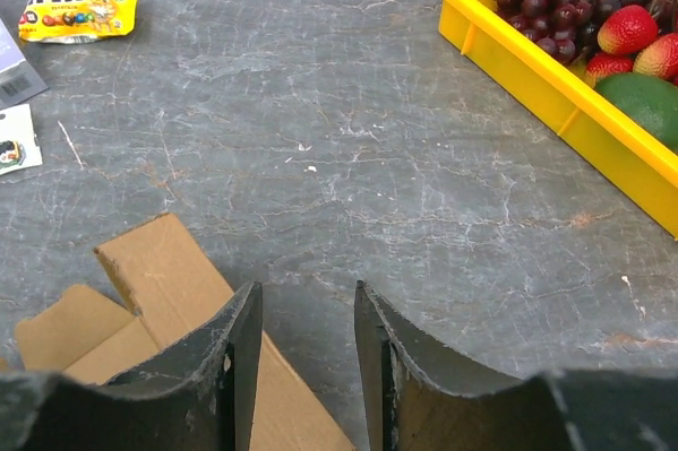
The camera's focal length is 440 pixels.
Question: If the image were cropped to keep only x >= width / 2, would the part of the box at <2, 67> be cut out?
Answer: Yes

Question: If you faced the camera, which of your ears, left or right, would be nearer to the small plastic bag at <5, 135>?
Answer: Right

Question: To slide the box at <2, 67> away from the centre of the photo, which side of it should I push, left or right?
Answer: Right

